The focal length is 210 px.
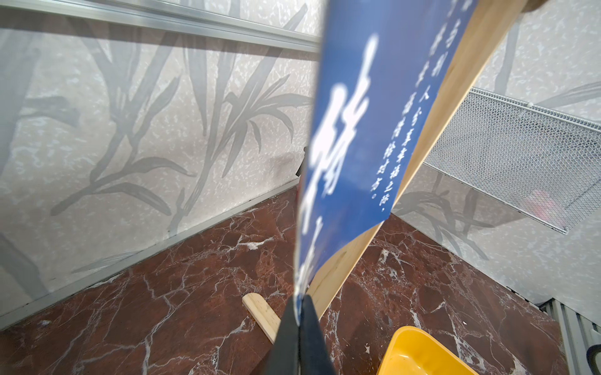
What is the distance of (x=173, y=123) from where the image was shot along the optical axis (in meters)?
0.377

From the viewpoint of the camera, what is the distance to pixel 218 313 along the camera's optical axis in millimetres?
368

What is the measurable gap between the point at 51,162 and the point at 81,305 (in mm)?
216

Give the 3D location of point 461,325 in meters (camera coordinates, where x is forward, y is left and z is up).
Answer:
(0.445, -0.345, -0.276)

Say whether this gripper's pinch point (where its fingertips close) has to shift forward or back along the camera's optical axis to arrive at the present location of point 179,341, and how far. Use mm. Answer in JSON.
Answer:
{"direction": "forward", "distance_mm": 232}

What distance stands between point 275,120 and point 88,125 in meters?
0.364

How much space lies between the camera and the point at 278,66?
48.4 cm

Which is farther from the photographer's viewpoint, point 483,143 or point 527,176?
point 483,143

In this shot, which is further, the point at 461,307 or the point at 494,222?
the point at 494,222

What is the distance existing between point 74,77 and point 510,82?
819 mm

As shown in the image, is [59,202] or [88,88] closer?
[88,88]

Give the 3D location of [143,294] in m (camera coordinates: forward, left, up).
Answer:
(0.367, 0.271, -0.177)

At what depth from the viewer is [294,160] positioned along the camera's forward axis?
2.336 ft

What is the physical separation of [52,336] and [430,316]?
65.4cm

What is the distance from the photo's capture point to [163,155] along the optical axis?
15.40 inches

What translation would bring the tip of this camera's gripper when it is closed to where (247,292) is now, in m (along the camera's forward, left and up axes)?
(0.311, 0.100, -0.141)

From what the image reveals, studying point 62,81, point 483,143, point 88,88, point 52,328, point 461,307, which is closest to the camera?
point 62,81

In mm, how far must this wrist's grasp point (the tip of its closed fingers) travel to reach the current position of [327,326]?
354

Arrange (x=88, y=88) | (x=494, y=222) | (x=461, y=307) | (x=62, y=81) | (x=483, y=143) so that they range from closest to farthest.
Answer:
(x=62, y=81) < (x=88, y=88) < (x=461, y=307) < (x=483, y=143) < (x=494, y=222)

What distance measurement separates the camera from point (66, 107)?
0.272 metres

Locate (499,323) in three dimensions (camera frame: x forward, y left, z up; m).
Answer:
(0.467, -0.445, -0.286)

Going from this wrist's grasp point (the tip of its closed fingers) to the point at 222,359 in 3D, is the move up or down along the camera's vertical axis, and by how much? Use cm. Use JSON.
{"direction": "down", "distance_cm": 19.8}

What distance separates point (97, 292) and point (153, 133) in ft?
0.883

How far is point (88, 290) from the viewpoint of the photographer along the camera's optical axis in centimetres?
35.4

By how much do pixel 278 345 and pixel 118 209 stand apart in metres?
0.444

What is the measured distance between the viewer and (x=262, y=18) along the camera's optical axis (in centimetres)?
40.2

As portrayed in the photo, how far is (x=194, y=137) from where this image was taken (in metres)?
0.418
